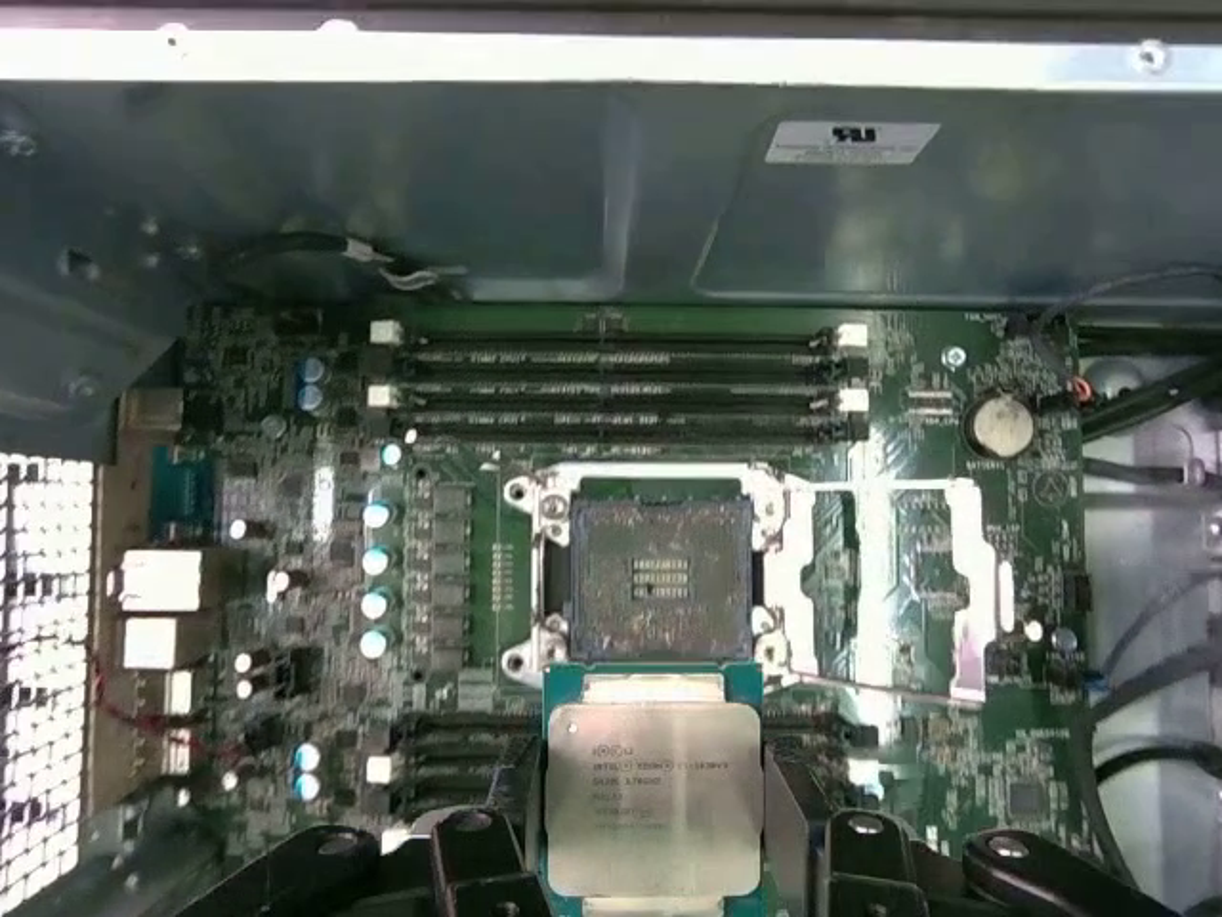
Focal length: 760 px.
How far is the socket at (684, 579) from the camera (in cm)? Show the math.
Physical size ≈ 5.7 cm
Edges: (573, 579), (749, 579)
Apparent size = 749 - 573 = 176 px
Distance = focal length · physical size / apparent size = 760 · 5.7 / 176 = 24.6 cm
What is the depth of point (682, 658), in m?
0.247
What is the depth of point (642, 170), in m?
0.161
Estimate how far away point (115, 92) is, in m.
0.109
